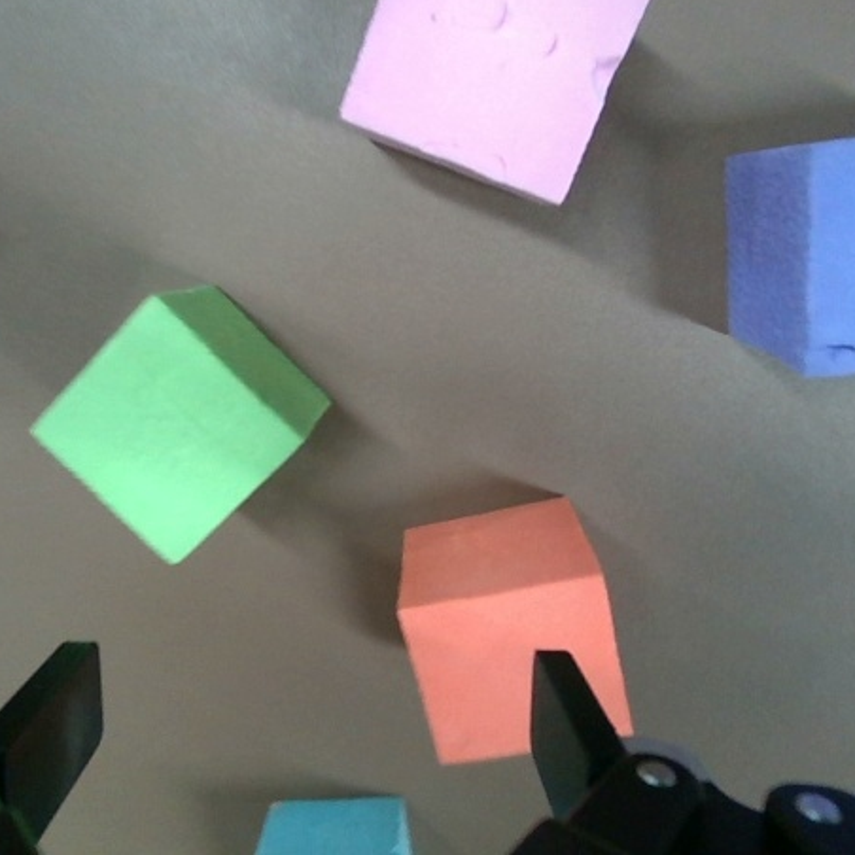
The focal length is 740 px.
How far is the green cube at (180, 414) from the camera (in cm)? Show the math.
Physical size: about 6.0 cm
Opposite edges: (106, 344), (257, 487)
Apparent size = sqrt((257 - 106)^2 + (487 - 344)^2) = 208 px
Distance from the camera = focal length * physical size / apparent size = 740 * 6.0 / 208 = 21.3 cm
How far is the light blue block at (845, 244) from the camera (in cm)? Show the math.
Physical size: about 5.9 cm
Opposite edges: (844, 141), (848, 373)
Apparent size = sqrt((848 - 844)^2 + (373 - 141)^2) = 232 px
Distance from the camera = focal length * physical size / apparent size = 740 * 5.9 / 232 = 18.8 cm
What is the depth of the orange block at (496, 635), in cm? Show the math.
Physical size: about 6.1 cm
Opposite edges: (410, 653), (610, 612)
Apparent size = sqrt((610 - 410)^2 + (653 - 612)^2) = 204 px
Distance from the camera = focal length * physical size / apparent size = 740 * 6.1 / 204 = 22.1 cm
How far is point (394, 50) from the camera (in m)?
0.181
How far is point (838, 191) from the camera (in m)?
0.180
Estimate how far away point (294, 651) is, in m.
0.300
